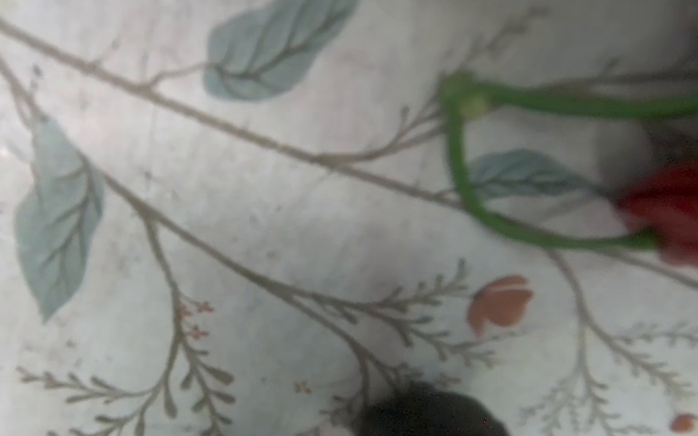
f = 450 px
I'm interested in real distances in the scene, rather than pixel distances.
- Any idea how far pixel (20, 263) is from pixel (180, 176)? Reply in plain English.
- Pixel (20, 263) and pixel (180, 176) are 2.8 cm apart.
- What's the distance to pixel (222, 129) from the camera position? Reply in plain English.
- Relative to the camera, pixel (222, 129) sits at a depth of 6.0 cm.
- Can you tell if pixel (632, 409) is more than 20 cm away from the camera?
- No
- Give the depth of pixel (116, 422) relative to the camera. Reply in plain English.
- The distance between the lens and pixel (116, 422) is 7.5 cm.
- Camera-to-pixel (362, 129) range? Reply in plain English.
- The photo places pixel (362, 129) at a depth of 6.6 cm.
- dist pixel (116, 422) to pixel (632, 409)? Reply in plain English.
- Pixel (116, 422) and pixel (632, 409) sit about 10.8 cm from each other.
- Range to pixel (227, 121)? Reply in plain English.
- The camera sees pixel (227, 121) at a depth of 6.0 cm.
